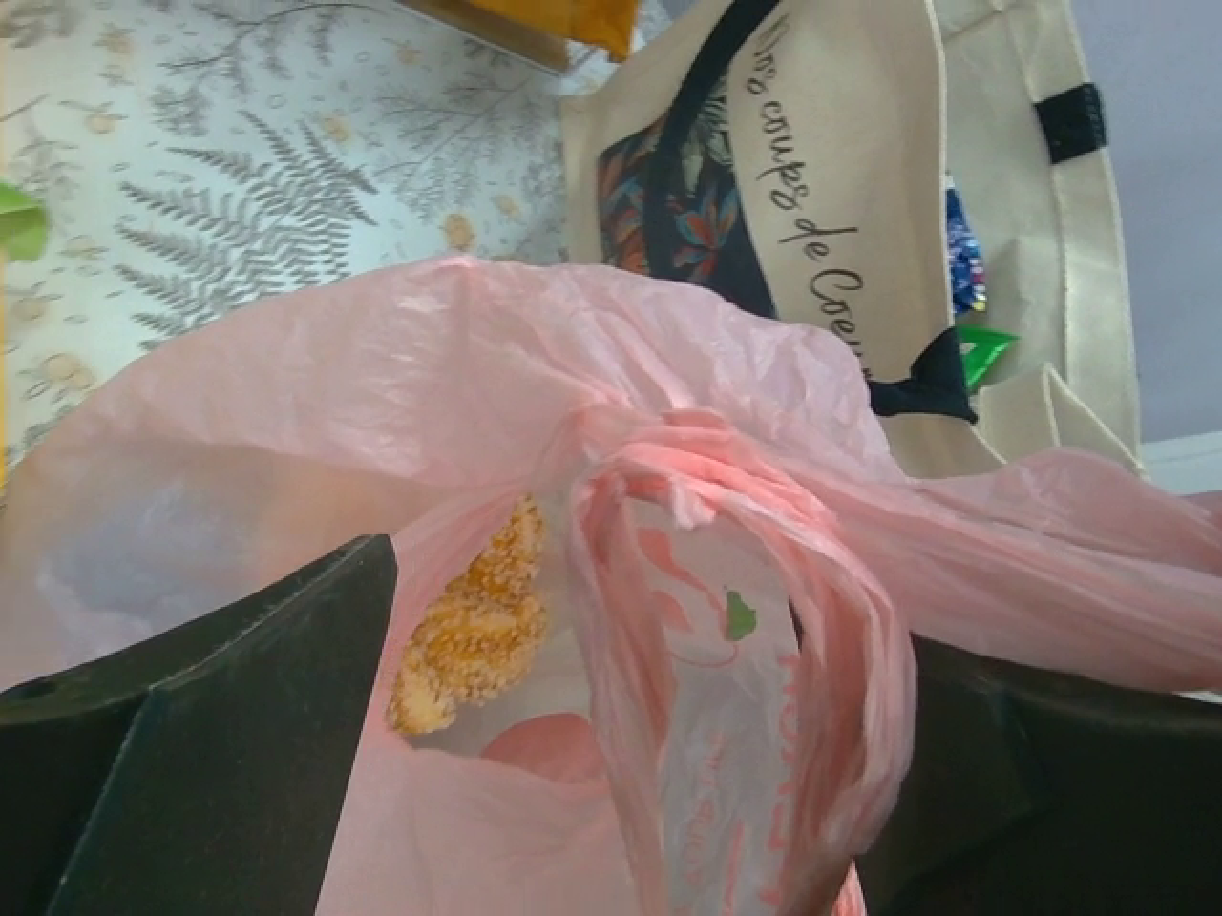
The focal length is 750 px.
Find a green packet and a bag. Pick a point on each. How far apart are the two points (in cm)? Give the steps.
Green packet: at (982, 344), depth ~ 39.5 cm
Bag: at (760, 161), depth ~ 33.9 cm
Gap across the image ~ 15.0 cm
Depth gap = 39.5 - 33.9 = 5.6 cm
Total distance = sqrt(gap across the image**2 + depth gap**2) = sqrt(15.0**2 + 5.6**2) = 16.0 cm
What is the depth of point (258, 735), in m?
0.09
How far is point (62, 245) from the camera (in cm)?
28.8
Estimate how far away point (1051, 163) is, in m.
0.43
